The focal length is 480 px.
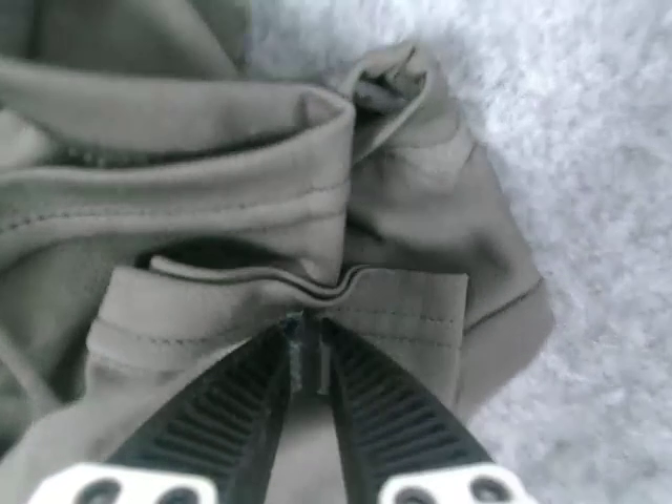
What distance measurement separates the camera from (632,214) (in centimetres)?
13.4

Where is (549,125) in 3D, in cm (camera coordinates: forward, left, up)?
(12.6, -5.7, 3.2)

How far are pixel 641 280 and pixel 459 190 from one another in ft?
0.216

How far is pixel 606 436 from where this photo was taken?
0.166 metres

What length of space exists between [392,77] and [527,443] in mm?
134

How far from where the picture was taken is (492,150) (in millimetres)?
129

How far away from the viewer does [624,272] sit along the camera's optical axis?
0.141m

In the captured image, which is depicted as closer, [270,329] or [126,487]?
[126,487]

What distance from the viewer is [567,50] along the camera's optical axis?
0.391 feet

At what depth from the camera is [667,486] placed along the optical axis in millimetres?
174

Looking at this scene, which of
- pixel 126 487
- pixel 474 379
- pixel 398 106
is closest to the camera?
pixel 126 487

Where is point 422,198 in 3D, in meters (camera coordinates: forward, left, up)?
(0.126, -0.024, 0.013)

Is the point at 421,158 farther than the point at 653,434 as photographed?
No

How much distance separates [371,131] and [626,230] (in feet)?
0.263

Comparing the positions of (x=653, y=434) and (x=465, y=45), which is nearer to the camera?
(x=465, y=45)

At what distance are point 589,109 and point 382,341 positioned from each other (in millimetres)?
83

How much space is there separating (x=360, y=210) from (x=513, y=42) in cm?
5.6

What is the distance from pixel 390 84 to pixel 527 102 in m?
0.038

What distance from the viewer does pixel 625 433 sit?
0.165 m

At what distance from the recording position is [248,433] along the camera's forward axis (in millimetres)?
90

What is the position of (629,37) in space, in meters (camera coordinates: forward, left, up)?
(0.117, -0.073, 0.052)

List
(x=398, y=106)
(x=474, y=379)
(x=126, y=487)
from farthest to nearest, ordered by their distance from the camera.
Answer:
(x=474, y=379), (x=398, y=106), (x=126, y=487)

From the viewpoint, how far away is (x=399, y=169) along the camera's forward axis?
0.124 metres
